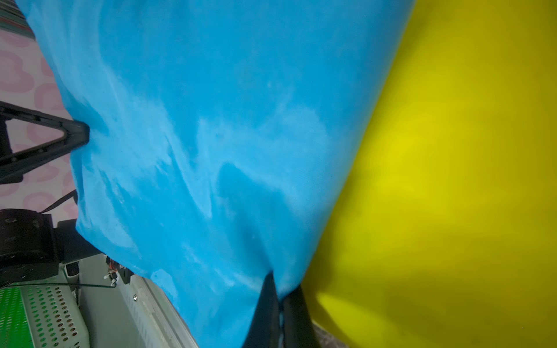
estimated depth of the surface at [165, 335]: 25cm
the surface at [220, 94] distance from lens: 7cm
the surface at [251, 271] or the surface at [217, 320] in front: the surface at [251, 271]
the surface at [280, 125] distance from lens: 6cm
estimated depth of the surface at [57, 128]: 14cm
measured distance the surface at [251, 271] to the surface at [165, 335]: 25cm
